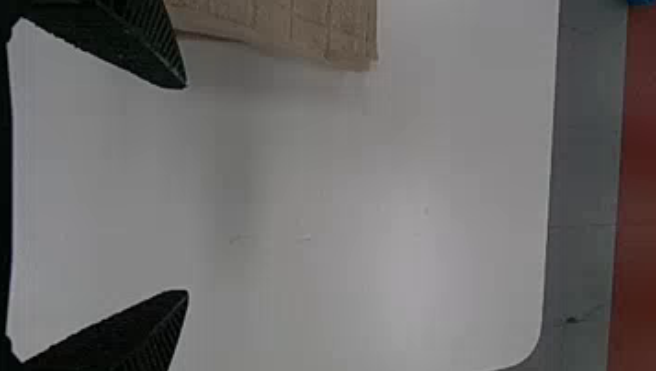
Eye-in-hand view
Q: does the spot at pixel <585, 355> sit further than 0.88m away from the lens
Answer yes or no.
A: Yes.
Q: does the spot at pixel <642, 149> sit further than 4.3m away from the lens
Answer yes or no.
A: No.
Q: does the spot at pixel <26, 313> sit further than 0.1m away from the lens
Answer yes or no.
A: Yes.
Q: does the spot at pixel <627, 37> sit further than 2.4m away from the lens
Answer yes or no.
A: No.
Q: does the spot at pixel <610, 201> sit further than 1m away from the lens
Answer yes or no.
A: Yes.
